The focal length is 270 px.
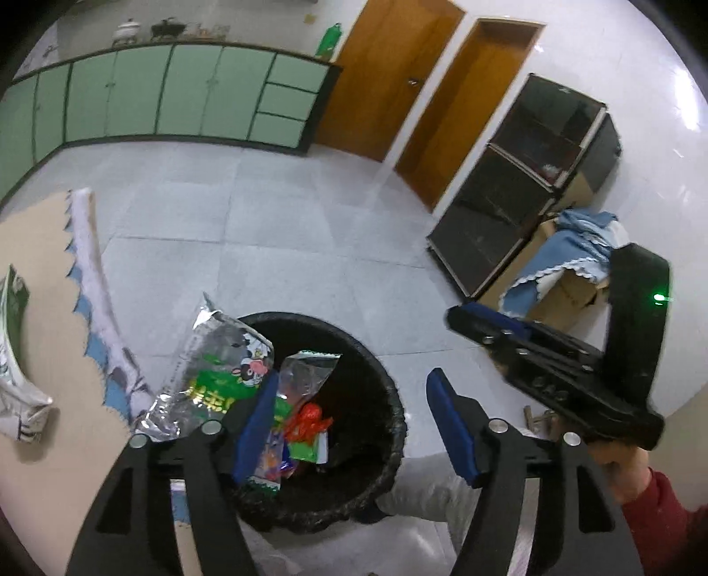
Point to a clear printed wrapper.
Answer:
(305, 368)

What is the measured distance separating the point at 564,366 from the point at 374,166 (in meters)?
2.51

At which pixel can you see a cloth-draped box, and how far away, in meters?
(571, 283), 0.738 meters

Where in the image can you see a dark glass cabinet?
(509, 212)

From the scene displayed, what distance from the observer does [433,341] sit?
1.00 meters

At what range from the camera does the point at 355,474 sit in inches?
14.24

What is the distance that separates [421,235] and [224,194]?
1.16 m

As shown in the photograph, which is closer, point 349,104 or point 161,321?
point 161,321

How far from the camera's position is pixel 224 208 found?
3.400ft

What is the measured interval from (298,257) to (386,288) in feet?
1.24

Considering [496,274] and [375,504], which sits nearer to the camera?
[375,504]

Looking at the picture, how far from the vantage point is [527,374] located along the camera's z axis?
0.11 m

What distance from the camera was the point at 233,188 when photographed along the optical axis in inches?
46.37

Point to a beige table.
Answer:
(44, 445)

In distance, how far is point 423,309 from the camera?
110.8 centimetres

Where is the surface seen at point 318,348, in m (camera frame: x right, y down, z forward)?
(-0.063, 0.082, 0.474)

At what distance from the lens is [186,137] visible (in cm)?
132.5

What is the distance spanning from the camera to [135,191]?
0.88 meters

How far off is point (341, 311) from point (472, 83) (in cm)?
228.8

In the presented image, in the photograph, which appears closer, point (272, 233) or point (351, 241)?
point (272, 233)

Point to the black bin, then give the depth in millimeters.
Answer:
[390, 426], 385 millimeters

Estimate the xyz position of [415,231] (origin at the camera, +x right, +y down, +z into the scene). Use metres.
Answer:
(0.381, -0.436, 1.620)
